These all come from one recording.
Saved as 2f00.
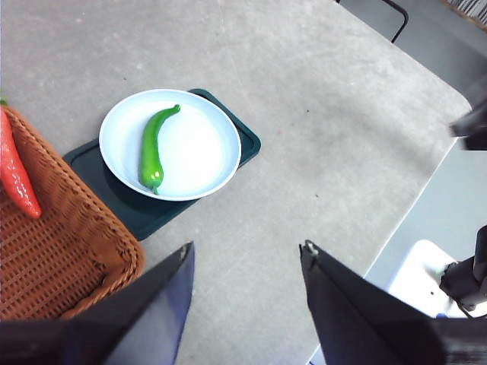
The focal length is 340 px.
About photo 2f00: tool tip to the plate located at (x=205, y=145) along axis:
42 cm.
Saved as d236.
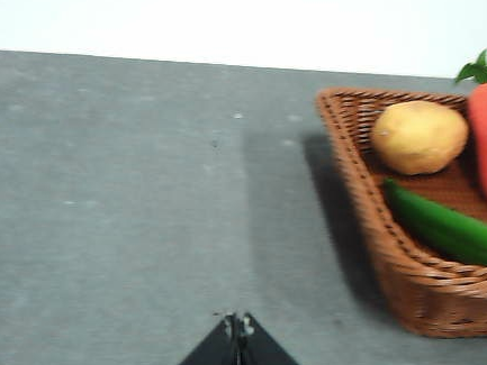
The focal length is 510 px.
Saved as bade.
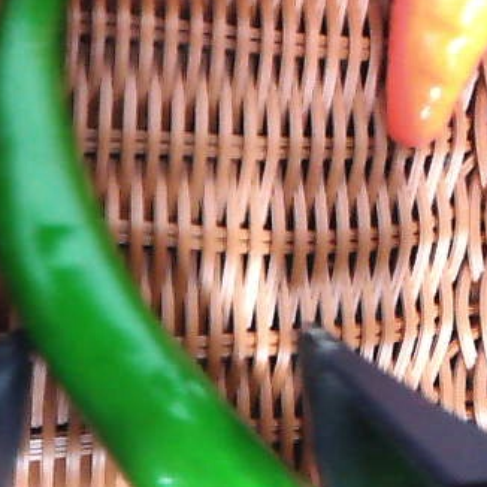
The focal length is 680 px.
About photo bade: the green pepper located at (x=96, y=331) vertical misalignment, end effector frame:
1 cm up.
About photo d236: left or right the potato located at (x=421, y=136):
Right.
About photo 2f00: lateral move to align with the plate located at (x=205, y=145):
7 cm to the left.
